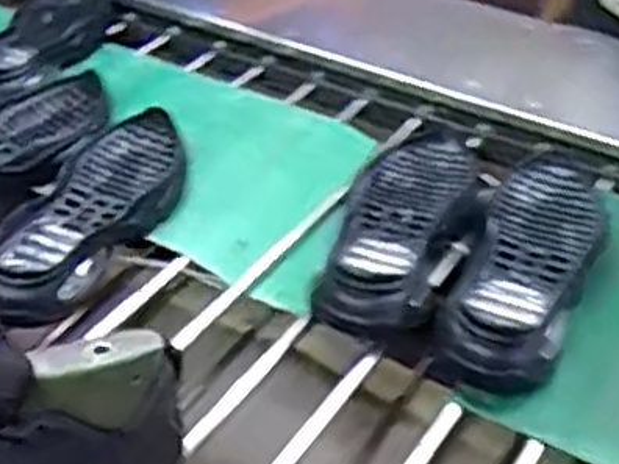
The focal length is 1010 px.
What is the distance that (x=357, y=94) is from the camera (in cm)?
125.8

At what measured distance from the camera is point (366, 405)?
1.251 m

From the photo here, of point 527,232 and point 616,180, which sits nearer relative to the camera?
point 527,232

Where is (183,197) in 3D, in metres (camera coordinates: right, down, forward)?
(-0.130, -0.035, 1.040)

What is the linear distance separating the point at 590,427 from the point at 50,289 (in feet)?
1.528

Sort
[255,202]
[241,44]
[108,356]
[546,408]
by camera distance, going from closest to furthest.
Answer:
[108,356] → [546,408] → [255,202] → [241,44]

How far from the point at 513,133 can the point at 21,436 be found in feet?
2.289

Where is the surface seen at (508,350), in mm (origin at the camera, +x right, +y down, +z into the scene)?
(162, 97, 836)

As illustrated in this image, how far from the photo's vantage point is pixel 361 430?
1236 millimetres

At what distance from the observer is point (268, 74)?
51.79 inches

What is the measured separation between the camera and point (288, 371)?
1189 millimetres

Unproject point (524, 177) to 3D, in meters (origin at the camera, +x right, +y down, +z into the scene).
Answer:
(0.222, -0.057, 1.062)

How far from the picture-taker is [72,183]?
100.2 centimetres

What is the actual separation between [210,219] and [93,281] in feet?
0.542

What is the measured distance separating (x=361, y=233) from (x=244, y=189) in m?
0.187

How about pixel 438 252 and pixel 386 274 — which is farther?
pixel 438 252

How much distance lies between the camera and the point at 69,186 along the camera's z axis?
998mm

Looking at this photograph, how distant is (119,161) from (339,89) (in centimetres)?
33.3

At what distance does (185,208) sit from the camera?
103.1 centimetres

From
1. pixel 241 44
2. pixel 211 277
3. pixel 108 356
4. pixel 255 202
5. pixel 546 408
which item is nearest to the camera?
pixel 108 356

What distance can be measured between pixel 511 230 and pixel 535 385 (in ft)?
0.640

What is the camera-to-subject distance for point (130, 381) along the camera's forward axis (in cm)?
68.8
